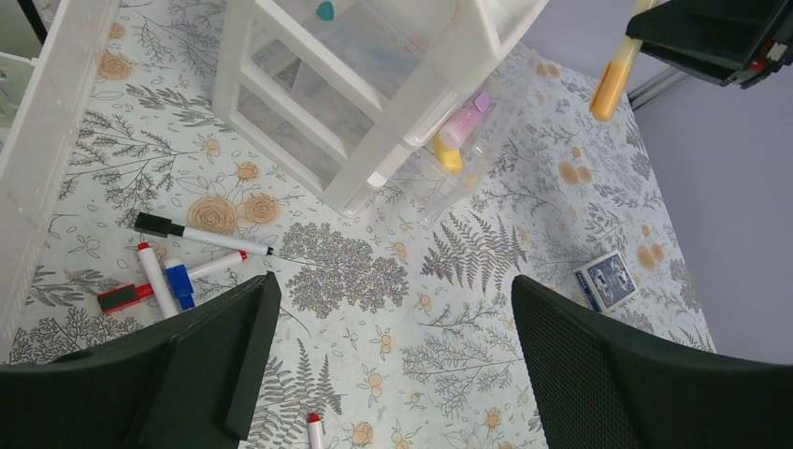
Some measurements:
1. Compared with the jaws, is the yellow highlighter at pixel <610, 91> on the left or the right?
right
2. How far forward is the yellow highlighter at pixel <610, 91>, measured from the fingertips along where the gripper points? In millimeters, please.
199
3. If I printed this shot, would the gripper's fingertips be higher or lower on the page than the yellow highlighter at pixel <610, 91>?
lower
